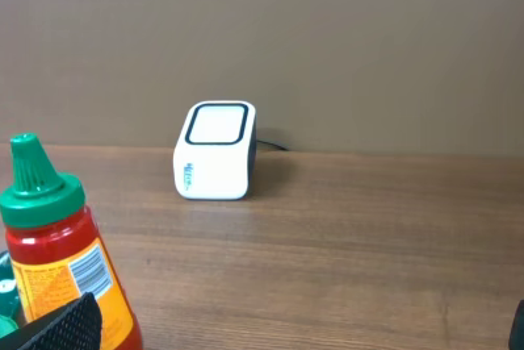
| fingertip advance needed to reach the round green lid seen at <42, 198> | 12.0 centimeters |
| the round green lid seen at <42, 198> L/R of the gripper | left |
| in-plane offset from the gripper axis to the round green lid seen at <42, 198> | 13.8 centimeters to the left, 3.7 centimeters down |
